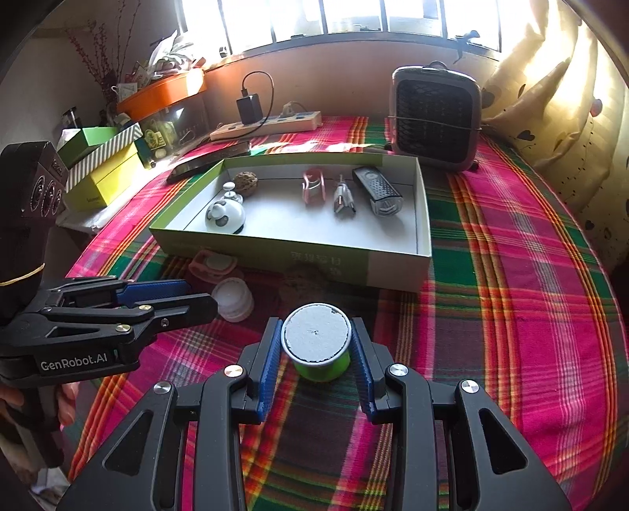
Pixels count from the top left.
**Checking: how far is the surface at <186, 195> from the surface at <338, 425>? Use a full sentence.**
The distance separating the surface at <186, 195> and the surface at <338, 425> is roughly 255mm.

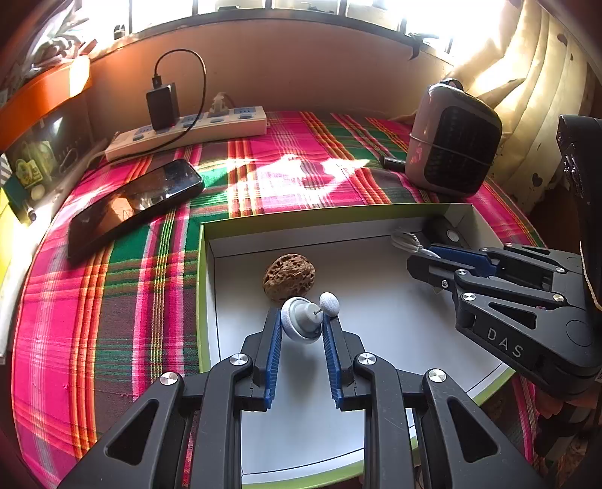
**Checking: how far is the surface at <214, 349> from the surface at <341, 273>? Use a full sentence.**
The distance separating the surface at <214, 349> and the surface at <341, 273> is roughly 96mm.

